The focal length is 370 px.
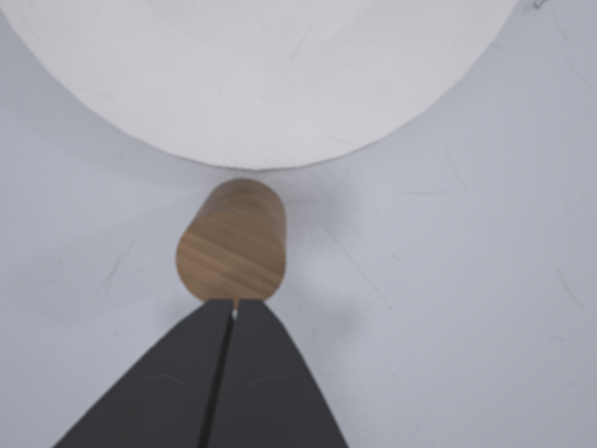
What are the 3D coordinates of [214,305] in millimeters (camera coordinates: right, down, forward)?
(-20, 19, 85)

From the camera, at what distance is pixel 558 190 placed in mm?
198

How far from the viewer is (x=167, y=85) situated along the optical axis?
162 millimetres

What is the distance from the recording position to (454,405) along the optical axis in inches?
9.95

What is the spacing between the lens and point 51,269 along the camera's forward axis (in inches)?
8.16

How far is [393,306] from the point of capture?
0.730 ft

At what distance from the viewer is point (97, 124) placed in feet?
0.583

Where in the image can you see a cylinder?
[235,244]

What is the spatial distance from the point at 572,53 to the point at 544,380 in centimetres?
19.4

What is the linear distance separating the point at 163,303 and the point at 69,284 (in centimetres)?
5.5

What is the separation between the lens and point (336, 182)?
193 mm

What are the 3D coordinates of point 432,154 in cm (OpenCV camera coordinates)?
(6.7, -3.5, 18.9)

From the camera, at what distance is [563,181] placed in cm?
19.6
